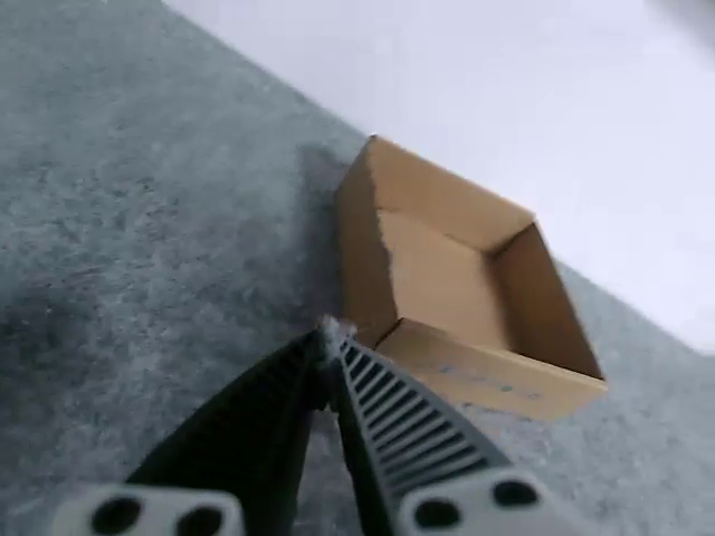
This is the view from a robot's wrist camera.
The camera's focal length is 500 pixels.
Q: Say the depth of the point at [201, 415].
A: Roughly 98 mm from the viewpoint.
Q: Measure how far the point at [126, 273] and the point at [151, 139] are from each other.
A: That's roughly 97 mm.
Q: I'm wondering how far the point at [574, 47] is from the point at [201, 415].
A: It's about 378 mm.
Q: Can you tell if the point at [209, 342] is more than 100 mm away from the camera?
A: yes
